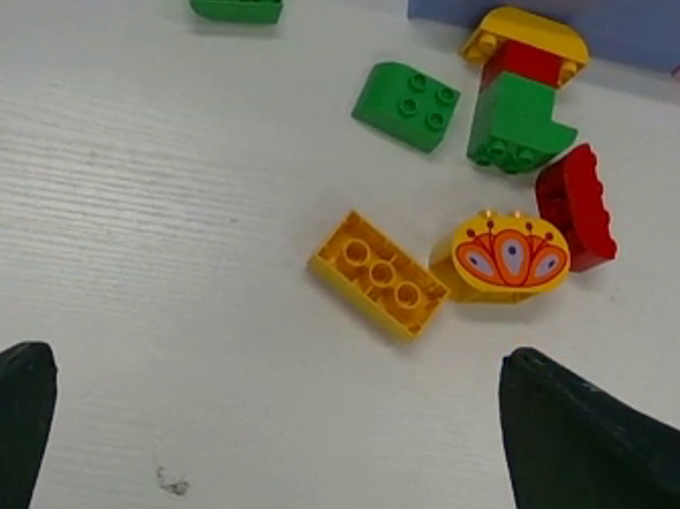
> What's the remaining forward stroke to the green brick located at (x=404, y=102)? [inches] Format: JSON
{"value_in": 9.5}
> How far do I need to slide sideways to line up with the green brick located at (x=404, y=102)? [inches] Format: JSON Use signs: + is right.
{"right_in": 2.2}
